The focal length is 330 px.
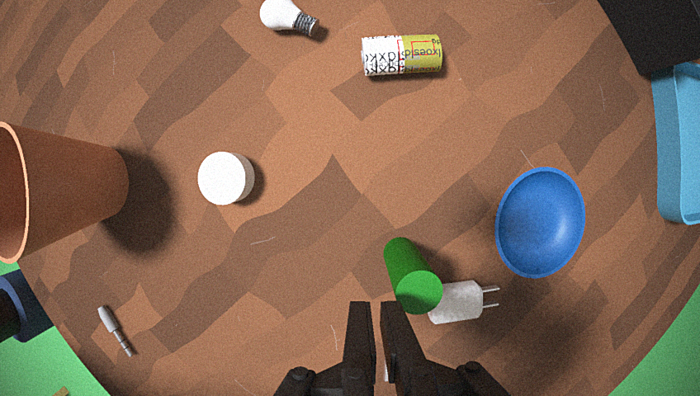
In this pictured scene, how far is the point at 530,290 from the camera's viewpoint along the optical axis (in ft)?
0.749

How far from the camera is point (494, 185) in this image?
8.68 inches

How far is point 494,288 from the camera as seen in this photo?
0.699 ft

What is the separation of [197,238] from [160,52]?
0.154 metres

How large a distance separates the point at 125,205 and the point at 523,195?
31.6 cm

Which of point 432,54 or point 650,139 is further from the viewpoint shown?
point 650,139

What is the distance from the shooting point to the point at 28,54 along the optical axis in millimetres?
214

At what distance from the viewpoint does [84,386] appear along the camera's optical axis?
3.240 feet

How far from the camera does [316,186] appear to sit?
22.3 centimetres

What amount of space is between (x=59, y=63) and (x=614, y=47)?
0.535 metres

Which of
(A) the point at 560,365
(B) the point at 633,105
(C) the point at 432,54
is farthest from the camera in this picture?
(A) the point at 560,365

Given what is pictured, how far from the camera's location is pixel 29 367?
3.295ft

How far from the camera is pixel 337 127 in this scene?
21.9cm

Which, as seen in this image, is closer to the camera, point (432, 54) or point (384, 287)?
point (432, 54)

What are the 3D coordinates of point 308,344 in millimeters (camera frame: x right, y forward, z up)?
(-33, 236, -114)

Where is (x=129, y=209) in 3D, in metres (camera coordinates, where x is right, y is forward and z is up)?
(-0.183, 0.228, -0.009)

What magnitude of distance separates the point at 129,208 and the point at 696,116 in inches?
22.63

